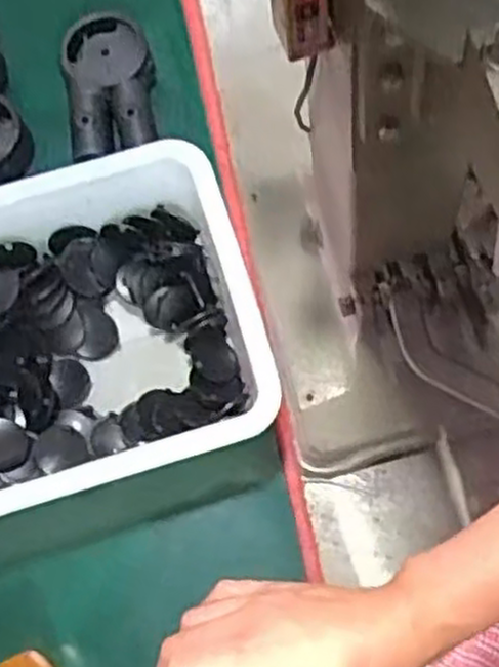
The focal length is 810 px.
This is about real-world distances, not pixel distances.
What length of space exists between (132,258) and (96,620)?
0.697ft

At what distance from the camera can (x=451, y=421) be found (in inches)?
49.28

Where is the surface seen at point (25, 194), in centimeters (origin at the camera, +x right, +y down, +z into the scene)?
(-12.3, -7.6, 47.3)

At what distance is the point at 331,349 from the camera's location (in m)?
1.289

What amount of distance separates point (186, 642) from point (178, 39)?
0.385 m

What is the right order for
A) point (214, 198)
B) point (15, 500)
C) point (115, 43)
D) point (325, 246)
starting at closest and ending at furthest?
point (15, 500)
point (214, 198)
point (115, 43)
point (325, 246)

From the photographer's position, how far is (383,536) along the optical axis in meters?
1.276

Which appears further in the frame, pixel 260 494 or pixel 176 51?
pixel 176 51

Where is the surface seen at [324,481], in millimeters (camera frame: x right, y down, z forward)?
(124, 242, 1289)

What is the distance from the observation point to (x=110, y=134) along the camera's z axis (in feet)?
1.707

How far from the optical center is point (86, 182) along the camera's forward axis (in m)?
0.472

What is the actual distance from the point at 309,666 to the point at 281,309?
93.4cm

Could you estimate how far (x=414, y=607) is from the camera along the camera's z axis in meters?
0.381

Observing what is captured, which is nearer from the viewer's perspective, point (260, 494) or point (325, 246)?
point (260, 494)

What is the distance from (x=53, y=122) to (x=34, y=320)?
14.8 cm

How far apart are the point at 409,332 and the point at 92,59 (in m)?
0.695

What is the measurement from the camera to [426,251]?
1155mm

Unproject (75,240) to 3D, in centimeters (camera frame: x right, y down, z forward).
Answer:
(-10.2, -5.4, 50.0)

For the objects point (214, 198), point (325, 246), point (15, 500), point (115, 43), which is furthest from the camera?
point (325, 246)

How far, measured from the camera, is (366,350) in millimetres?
1243

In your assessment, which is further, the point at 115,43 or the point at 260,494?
the point at 115,43

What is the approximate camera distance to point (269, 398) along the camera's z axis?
1.373ft

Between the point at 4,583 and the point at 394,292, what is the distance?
78.0 centimetres
